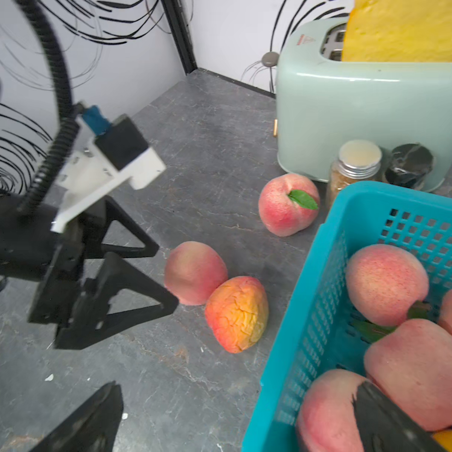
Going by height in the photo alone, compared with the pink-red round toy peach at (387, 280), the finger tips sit lower.
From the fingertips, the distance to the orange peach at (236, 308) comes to 6.3 inches.
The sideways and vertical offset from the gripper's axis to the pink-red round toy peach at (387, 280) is 5.3 inches right and 2.2 inches down.
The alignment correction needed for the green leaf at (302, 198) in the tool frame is 3.0 inches right and 0.9 inches down.
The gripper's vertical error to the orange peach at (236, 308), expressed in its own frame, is 3.7 inches down.
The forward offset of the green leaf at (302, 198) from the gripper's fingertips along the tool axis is 8.9 inches.
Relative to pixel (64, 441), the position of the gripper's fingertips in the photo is higher.
